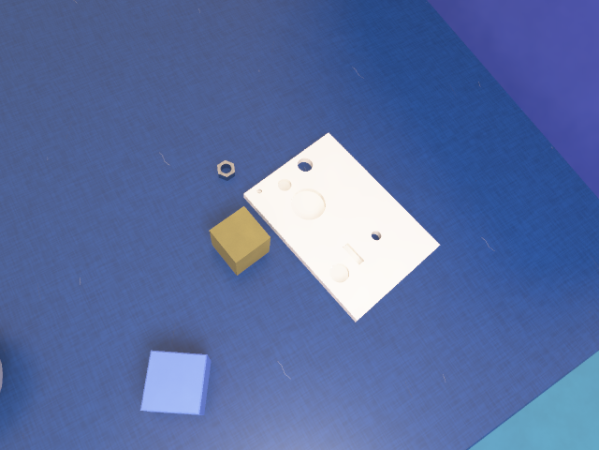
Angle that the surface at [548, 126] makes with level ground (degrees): 90
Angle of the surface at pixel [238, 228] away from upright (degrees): 90
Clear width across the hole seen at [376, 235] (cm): 1
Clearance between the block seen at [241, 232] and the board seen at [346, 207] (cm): 2
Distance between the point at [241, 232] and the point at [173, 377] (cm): 15
